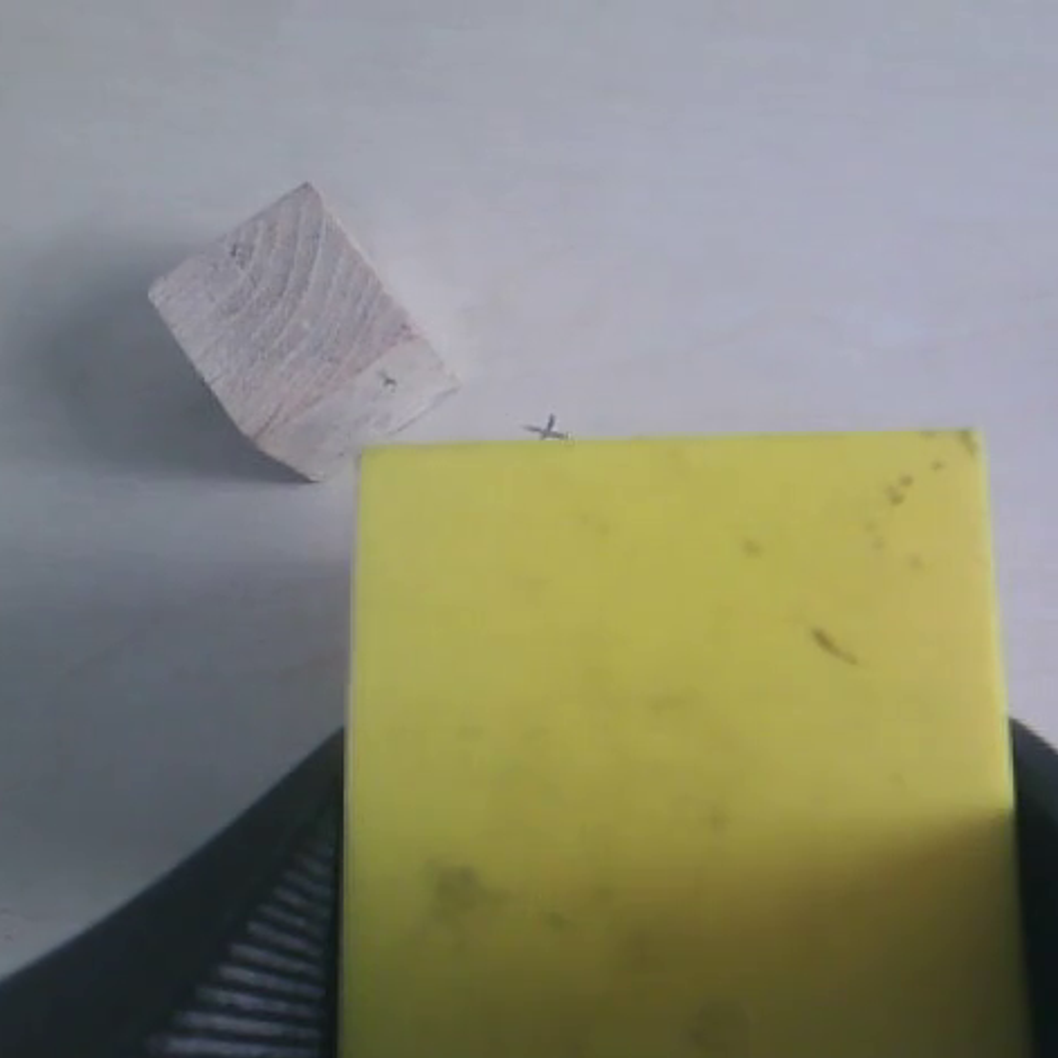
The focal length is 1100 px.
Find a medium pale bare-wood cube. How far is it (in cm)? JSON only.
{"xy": [279, 313], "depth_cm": 21.6}
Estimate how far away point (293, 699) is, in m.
0.24
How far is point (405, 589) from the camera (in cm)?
10.0
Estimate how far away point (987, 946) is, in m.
0.09
